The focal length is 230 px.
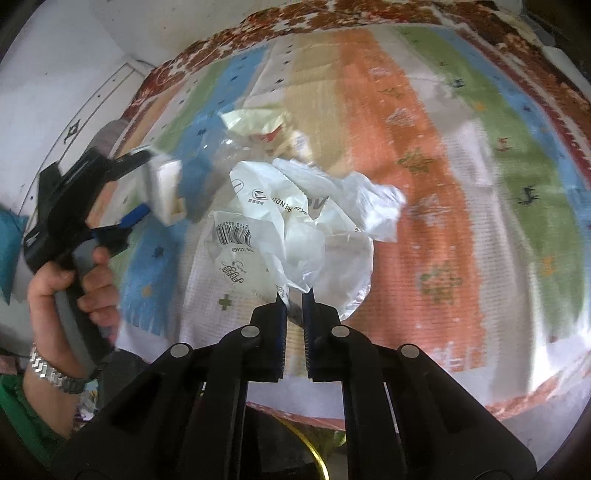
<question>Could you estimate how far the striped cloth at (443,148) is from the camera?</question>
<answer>8.1 inches</answer>
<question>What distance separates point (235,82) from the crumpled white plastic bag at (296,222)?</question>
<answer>20.2 inches</answer>
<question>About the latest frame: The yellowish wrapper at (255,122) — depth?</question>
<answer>9.8 inches</answer>
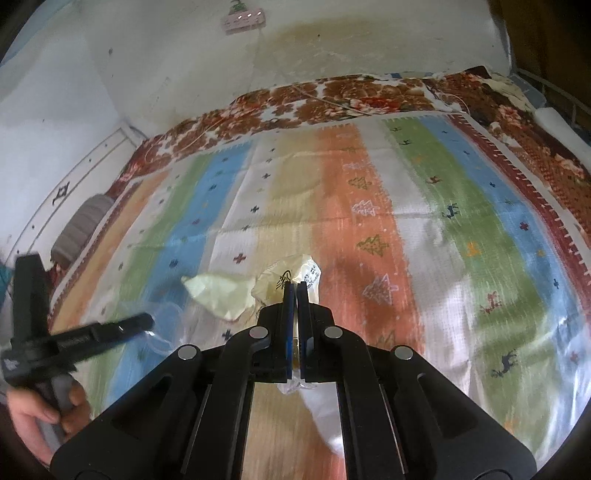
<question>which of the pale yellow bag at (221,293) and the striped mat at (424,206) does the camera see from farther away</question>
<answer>the striped mat</answer>
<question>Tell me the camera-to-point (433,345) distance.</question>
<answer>7.2 inches</answer>
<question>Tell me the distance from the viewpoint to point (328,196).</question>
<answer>14.7 inches</answer>
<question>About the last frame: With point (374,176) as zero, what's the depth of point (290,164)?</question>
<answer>3.9 inches</answer>
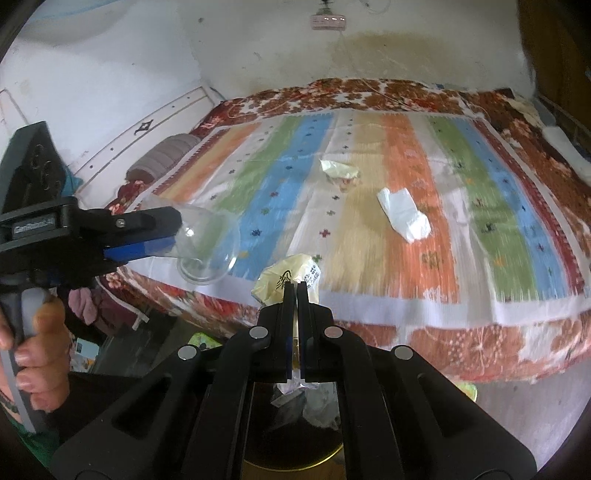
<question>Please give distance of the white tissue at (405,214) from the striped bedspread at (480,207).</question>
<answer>8.0 inches</answer>
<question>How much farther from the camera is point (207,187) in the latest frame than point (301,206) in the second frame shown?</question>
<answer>10.6 inches</answer>
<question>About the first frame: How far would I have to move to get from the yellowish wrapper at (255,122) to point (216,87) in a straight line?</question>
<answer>14.3 inches</answer>
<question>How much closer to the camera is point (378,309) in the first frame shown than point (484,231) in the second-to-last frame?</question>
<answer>3.4 inches</answer>
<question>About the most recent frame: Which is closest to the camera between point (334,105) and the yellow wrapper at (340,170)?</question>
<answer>the yellow wrapper at (340,170)</answer>
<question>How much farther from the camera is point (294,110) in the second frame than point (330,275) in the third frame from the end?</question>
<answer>24.3 inches</answer>
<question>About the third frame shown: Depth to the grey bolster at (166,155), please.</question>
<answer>36.0 inches</answer>
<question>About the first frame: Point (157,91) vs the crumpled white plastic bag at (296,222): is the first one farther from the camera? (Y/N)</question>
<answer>Y</answer>
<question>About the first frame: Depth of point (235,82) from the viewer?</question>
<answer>17.7 inches</answer>
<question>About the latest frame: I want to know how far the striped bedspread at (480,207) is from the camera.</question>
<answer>14.1 inches</answer>
